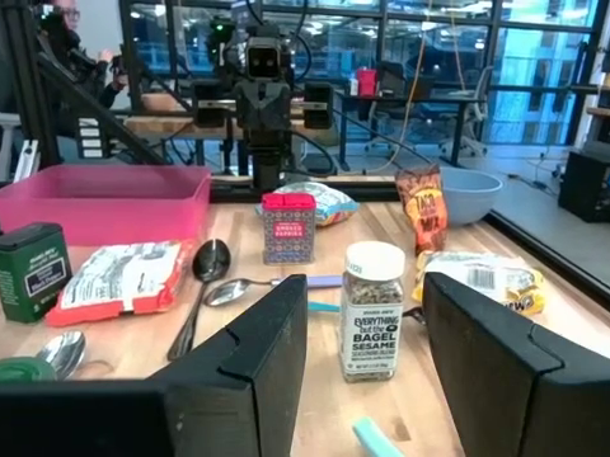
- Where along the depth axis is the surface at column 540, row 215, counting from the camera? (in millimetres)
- about 3304 millimetres
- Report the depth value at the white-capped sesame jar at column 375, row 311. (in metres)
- about 0.309 metres
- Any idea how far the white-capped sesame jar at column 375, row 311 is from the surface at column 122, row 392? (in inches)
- about 11.2 inches
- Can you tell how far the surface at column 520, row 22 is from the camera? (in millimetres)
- about 4527 millimetres
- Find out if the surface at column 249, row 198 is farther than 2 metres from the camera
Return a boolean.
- false
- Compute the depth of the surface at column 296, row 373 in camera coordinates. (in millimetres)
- about 89 millimetres
